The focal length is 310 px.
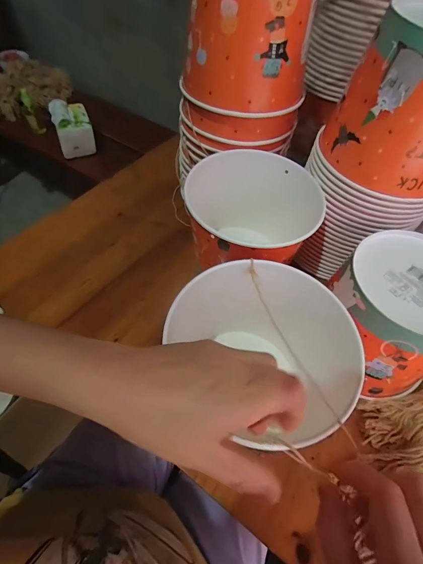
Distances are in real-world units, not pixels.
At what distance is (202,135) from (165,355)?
1.042ft

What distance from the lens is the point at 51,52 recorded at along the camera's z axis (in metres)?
1.356

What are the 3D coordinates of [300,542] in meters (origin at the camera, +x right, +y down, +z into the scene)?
(0.083, 0.241, 0.287)

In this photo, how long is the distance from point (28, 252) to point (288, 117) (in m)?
0.411

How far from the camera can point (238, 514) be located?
0.997 ft

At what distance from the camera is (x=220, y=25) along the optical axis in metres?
0.318

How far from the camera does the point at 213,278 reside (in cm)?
29.9

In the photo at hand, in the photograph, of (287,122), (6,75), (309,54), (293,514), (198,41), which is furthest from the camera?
(6,75)

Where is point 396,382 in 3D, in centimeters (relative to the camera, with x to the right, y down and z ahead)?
(20.1, 11.0, 33.7)

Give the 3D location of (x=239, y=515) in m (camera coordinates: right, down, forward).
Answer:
(0.028, 0.228, 0.303)

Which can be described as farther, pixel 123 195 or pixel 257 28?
pixel 123 195

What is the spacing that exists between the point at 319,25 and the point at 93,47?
127.0 cm

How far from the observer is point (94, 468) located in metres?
0.431

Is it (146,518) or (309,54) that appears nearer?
(146,518)

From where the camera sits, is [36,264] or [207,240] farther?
[36,264]

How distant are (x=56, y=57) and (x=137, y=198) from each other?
1.304m

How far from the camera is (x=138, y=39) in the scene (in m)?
1.234

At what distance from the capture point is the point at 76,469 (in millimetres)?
425

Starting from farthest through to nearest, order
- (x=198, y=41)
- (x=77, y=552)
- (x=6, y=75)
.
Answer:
(x=6, y=75) > (x=198, y=41) > (x=77, y=552)

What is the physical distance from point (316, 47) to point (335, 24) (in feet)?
0.114

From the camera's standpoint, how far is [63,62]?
55.23 inches

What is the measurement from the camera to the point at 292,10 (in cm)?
30.7

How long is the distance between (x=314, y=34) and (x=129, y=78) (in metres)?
1.184
